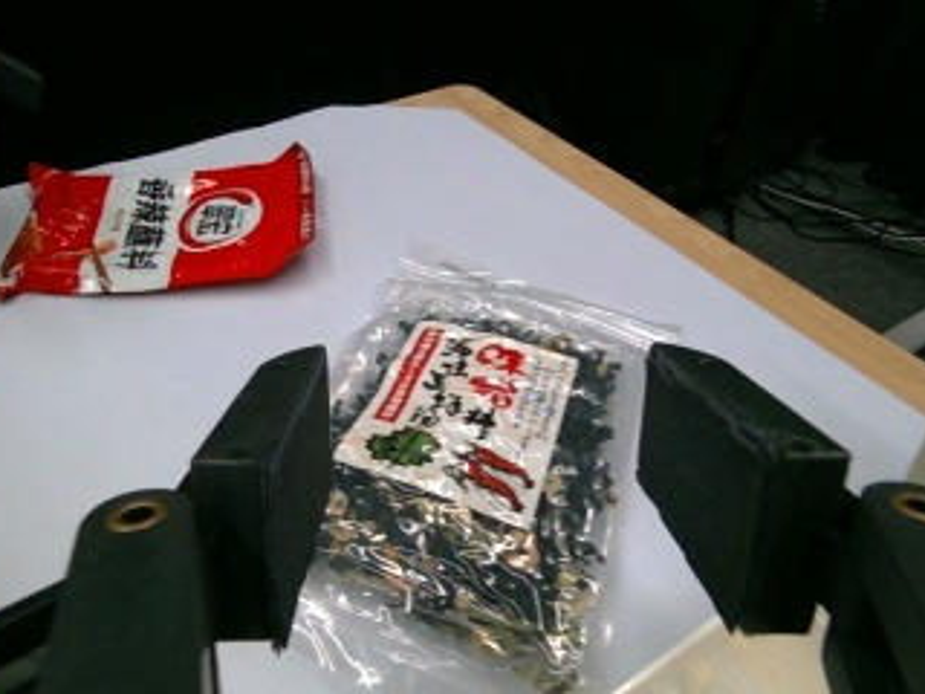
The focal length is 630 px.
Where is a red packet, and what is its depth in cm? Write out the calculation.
Location: (125, 235)
Edges: (20, 234), (313, 211)
Size in pixels = √((313 − 20)² + (234 − 211)²) = 294 px
Real size ≈ 20.2 cm
Depth = focal length × real size / size in pixels = 630 × 20.2 / 294 = 43.3 cm
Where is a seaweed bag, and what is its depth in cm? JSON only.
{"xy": [487, 380], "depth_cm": 35.1}
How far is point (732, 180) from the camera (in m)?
1.706
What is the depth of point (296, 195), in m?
0.486
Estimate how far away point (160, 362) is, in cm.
38.2
